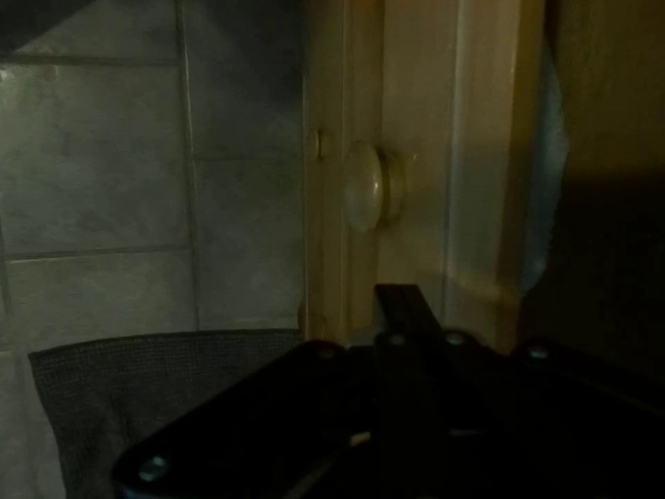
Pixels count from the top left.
Prompt: depth of the point at (503, 201)
Response: Approx. 18.7 cm.

Prompt: Please report the distance between the lens and the point at (190, 308).
Response: Approx. 94.9 cm.

Prompt: Report the point-to-point distance between the point at (399, 190) and the point at (214, 181).
Response: Approx. 71.9 cm.

Prompt: What margin of depth does the point at (214, 181) have over the point at (399, 190)?
Response: Approx. 67.0 cm.

